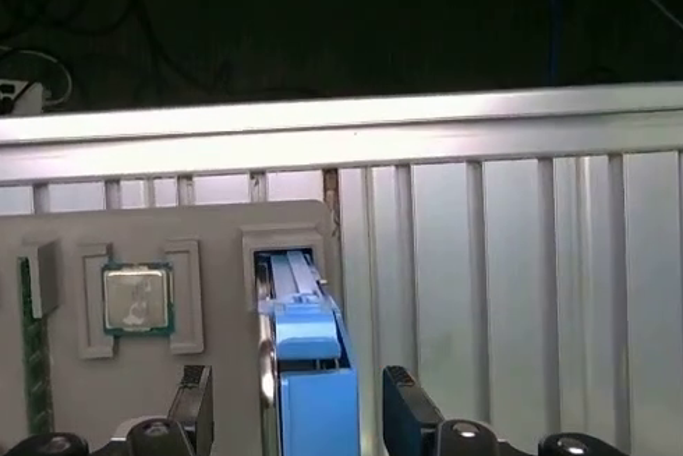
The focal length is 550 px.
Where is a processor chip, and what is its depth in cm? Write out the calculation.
Position in the image: (135, 299)
Edge pixels: (136, 264), (138, 334)
Apparent span = √((138 - 136)² + (334 - 264)²) = 70 px
Actual span ≈ 3.6 cm
Distance from the camera = focal length · actual span / apparent span = 550 · 3.6 / 70 = 28.3 cm
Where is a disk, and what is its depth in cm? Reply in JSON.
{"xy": [307, 366], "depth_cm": 14.7}
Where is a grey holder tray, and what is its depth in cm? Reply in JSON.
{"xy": [216, 229], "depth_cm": 29.5}
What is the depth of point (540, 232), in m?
0.305
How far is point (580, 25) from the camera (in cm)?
113.7
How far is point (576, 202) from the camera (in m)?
0.305
